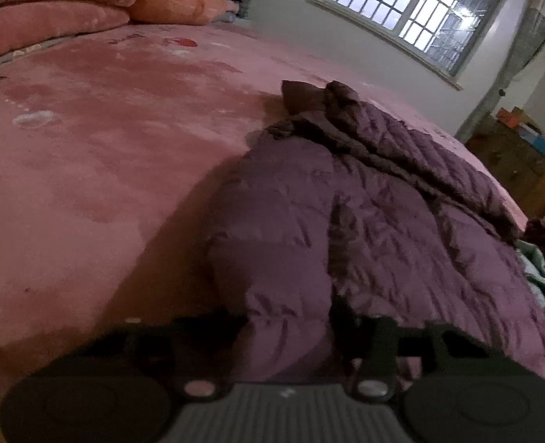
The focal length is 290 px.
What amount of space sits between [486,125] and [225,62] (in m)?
2.638

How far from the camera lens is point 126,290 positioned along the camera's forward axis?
140 millimetres

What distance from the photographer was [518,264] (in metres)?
0.365

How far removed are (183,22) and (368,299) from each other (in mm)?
934

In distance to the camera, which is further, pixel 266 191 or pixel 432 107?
pixel 432 107

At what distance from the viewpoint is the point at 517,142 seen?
65.69 inches

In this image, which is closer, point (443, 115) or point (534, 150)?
point (534, 150)

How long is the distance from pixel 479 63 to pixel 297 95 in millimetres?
2652

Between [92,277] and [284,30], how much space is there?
102.98 inches

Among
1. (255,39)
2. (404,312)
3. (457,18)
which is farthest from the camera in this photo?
(457,18)

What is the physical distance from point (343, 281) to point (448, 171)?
327mm

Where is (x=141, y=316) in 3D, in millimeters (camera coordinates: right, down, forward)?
(-66, 47, 134)

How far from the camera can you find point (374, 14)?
2047 millimetres

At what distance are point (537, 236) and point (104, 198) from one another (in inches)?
29.32

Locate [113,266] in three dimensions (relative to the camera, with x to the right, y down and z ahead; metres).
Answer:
(-0.088, 0.024, 0.146)

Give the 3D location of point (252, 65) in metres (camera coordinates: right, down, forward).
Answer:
(-0.049, -0.358, 0.615)

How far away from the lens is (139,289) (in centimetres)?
14.4

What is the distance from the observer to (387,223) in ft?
0.851

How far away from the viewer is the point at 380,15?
2.037m

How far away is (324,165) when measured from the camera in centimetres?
28.7

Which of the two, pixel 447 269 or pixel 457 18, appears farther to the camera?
pixel 457 18

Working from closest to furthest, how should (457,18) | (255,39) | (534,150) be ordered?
(255,39)
(534,150)
(457,18)

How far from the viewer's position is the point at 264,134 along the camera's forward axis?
326 millimetres
